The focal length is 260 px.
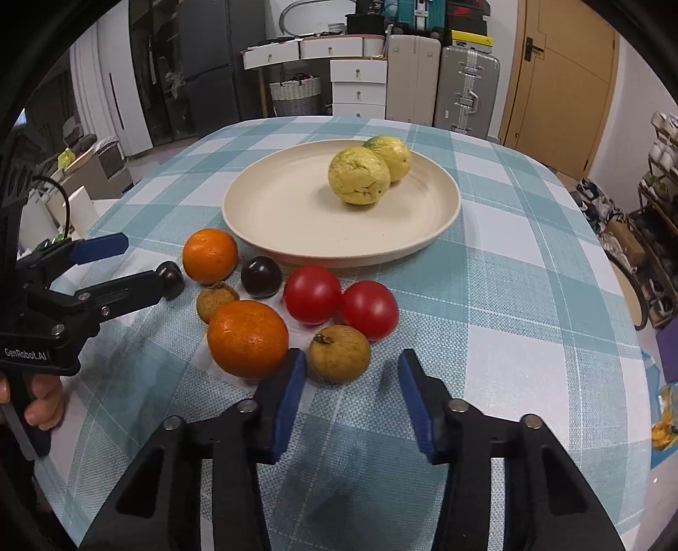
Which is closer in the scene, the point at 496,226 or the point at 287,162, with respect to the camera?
the point at 496,226

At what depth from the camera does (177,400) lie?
114 mm

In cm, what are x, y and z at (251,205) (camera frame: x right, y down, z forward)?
(-9.0, -7.9, 21.2)

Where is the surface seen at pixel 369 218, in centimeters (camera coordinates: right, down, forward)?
(1.5, -6.0, 20.1)

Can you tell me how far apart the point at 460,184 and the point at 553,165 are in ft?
7.439

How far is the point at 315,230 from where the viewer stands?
193 mm

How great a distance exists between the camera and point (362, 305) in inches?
4.84

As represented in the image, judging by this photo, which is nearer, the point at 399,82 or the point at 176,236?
the point at 176,236

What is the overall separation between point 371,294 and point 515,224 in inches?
7.30

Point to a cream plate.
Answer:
(254,237)

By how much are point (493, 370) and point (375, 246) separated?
0.369 ft

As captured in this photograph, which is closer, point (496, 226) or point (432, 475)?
point (432, 475)

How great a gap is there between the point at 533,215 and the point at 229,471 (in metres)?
0.315

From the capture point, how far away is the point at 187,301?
15.6cm

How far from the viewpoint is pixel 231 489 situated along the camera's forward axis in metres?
0.043

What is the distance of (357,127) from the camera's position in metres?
0.377

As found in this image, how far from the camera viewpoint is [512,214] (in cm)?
22.0

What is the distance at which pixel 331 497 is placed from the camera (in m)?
0.089
